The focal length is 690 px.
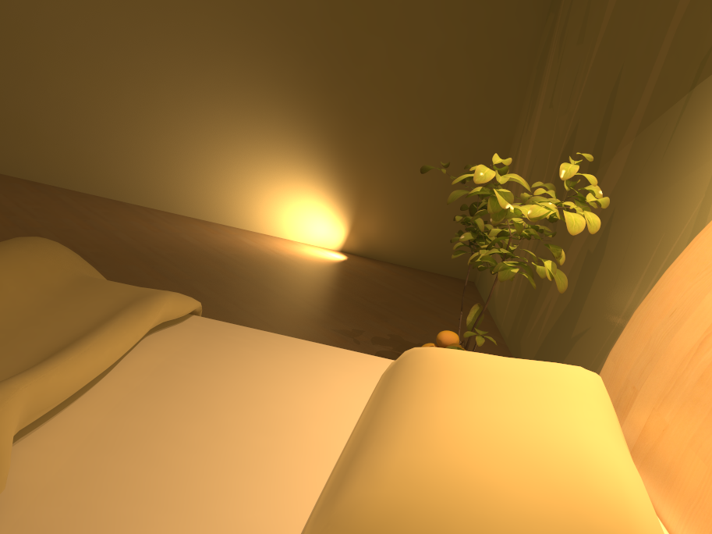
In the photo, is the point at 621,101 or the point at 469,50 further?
the point at 469,50

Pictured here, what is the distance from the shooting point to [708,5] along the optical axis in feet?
6.42

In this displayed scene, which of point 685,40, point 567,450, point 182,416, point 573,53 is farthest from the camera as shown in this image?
point 573,53

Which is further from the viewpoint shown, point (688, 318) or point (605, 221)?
point (605, 221)

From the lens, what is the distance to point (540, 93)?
3814 millimetres

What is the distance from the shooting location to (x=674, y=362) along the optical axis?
1.33 m

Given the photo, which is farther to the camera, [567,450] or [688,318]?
[688,318]

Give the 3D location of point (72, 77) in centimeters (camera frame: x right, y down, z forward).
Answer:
(-174, -117, 427)

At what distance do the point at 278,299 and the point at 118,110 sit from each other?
195cm

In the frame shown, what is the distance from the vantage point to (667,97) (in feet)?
6.87

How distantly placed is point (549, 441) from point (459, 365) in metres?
0.30

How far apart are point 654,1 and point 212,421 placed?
211 cm

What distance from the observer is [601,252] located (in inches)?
92.0

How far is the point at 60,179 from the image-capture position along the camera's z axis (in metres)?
4.42

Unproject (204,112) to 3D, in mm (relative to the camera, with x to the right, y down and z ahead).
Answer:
(-936, -958, 4288)

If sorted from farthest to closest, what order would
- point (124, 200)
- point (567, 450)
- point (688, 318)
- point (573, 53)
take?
point (124, 200) > point (573, 53) > point (688, 318) > point (567, 450)

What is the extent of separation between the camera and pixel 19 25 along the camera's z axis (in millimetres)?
4213

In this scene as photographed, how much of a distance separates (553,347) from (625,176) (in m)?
0.70

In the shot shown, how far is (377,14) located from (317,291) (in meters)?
1.79

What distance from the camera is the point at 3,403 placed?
0.83 metres

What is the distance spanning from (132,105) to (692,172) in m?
3.44

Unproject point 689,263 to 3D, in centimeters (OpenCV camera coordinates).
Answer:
(71, -1, 148)

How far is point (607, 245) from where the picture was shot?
7.53 ft
